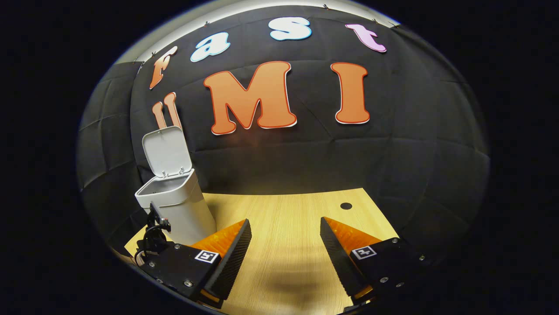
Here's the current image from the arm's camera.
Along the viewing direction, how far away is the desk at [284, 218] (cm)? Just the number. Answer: 51.7
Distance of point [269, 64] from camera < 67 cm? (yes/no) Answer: Yes.
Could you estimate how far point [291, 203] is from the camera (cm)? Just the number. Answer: 59.3
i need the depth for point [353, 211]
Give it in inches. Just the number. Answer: 19.2
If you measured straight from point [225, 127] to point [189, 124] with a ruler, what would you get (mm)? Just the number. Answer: 193
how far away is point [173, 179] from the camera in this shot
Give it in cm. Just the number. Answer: 40.4
